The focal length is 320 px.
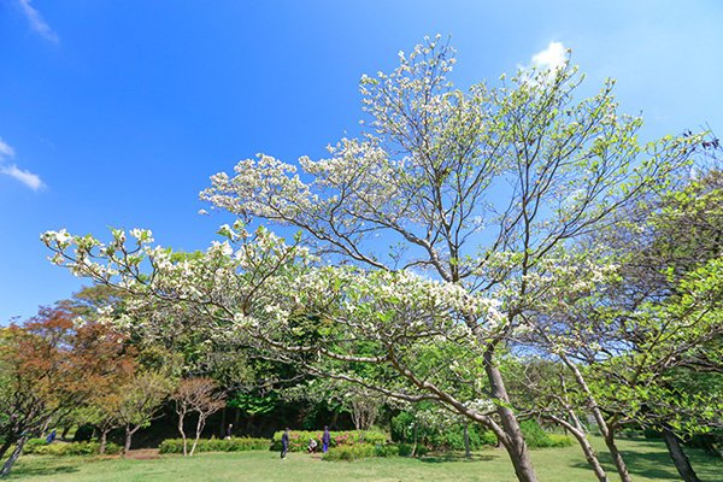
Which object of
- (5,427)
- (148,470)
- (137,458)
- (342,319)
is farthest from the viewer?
(137,458)

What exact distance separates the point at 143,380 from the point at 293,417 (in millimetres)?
14120

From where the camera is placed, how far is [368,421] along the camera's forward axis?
21.7 m

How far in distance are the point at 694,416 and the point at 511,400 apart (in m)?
3.58

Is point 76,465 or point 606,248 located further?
point 76,465

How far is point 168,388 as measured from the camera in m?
18.9

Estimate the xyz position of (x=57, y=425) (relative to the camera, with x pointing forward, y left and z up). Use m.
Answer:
(13.66, 12.88, -7.83)

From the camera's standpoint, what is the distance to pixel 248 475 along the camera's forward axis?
12.4 meters

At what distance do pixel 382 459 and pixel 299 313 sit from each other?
1610 cm

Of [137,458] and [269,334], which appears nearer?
[269,334]

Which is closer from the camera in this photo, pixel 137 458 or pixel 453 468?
pixel 453 468

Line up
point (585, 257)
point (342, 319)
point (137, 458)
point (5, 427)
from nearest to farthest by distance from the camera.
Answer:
point (342, 319)
point (585, 257)
point (5, 427)
point (137, 458)

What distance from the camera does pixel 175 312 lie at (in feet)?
16.1

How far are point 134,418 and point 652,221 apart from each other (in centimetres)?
2582

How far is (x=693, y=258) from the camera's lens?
762cm

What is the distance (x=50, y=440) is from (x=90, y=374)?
21095 millimetres

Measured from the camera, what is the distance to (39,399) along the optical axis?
10.7 m

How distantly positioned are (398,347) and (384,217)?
460cm

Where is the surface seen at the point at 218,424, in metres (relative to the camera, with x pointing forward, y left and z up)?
(27.98, 12.38, -15.93)

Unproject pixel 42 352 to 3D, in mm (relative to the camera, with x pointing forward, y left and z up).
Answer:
(11203, 11059, -3868)

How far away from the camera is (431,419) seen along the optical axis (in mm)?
7477

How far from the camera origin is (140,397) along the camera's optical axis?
17.7 meters

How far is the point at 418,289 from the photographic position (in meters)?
4.03
